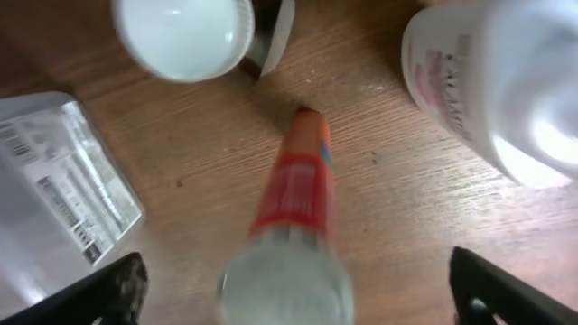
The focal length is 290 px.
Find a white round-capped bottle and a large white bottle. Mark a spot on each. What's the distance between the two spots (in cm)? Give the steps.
White round-capped bottle: pixel (182, 37), depth ≈ 6.8 cm
Large white bottle: pixel (497, 82), depth ≈ 7.9 cm
Gap across the image ≈ 8.2 cm
Depth gap = 7.9 − 6.8 = 1.1 cm
Total distance = √(gap across the image² + depth gap²) = √(8.2² + 1.1²) = 8.3 cm
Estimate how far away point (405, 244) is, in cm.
21.8
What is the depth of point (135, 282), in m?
0.078
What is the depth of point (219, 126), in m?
0.197
